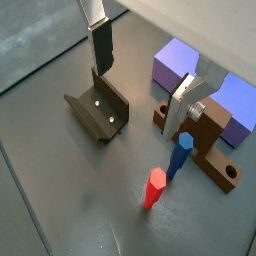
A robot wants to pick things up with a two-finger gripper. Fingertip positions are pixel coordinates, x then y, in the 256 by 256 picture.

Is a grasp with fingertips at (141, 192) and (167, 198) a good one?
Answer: Yes

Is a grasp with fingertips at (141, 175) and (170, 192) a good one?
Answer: Yes

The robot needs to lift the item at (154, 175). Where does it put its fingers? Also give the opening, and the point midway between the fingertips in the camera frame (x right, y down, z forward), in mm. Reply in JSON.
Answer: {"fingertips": [[140, 178], [168, 199]], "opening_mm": 44, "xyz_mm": [41, 65, 222]}

